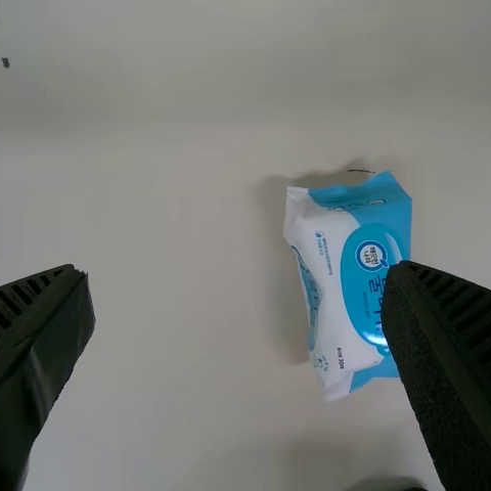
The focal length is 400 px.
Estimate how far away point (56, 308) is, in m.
0.093
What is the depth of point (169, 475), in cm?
27.7
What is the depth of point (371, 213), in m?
0.258
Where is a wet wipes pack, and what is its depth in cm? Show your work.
Position in the image: (348, 232)
Edges: (342, 185), (373, 377)
Size in the image = sqrt((373 - 342)**2 + (377 - 185)**2) = 194 px
Actual size ~ 13.3 cm
Depth = focal length * actual size / size in the image = 400 * 13.3 / 194 = 27.4 cm
